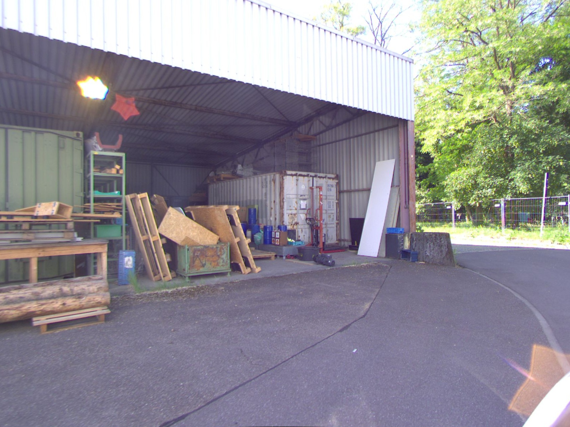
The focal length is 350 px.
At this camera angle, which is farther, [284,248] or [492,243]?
[492,243]

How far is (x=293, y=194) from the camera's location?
11.6 metres

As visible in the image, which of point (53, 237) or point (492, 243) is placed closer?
point (53, 237)

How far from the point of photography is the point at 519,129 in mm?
17587

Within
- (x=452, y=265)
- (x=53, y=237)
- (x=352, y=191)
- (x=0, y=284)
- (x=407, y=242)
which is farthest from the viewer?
(x=352, y=191)

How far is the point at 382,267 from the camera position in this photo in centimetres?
851

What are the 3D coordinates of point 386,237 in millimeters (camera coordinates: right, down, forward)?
(2947, 673, 10263)

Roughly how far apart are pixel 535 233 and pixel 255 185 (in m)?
13.2

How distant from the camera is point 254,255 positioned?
9.43m

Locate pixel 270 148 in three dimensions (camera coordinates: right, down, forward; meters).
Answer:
(-0.61, -2.56, 14.34)

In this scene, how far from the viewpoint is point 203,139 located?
55.1 feet

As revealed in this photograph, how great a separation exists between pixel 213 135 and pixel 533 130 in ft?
51.4

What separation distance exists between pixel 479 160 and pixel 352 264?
14188 millimetres

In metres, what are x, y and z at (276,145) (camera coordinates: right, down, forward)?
(-0.31, -2.62, 14.01)

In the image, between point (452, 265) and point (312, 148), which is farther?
point (312, 148)

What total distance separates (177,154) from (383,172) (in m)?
12.2

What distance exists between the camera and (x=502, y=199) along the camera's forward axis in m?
20.5

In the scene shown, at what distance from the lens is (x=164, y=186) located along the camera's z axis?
2035cm

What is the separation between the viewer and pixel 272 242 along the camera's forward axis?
10.5m

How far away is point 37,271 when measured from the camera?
5592 millimetres

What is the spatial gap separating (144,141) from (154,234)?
32.5ft

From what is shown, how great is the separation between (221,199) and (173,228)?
7.91 metres

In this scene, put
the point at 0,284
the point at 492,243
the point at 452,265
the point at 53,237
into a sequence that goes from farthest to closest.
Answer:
the point at 492,243 → the point at 452,265 → the point at 0,284 → the point at 53,237
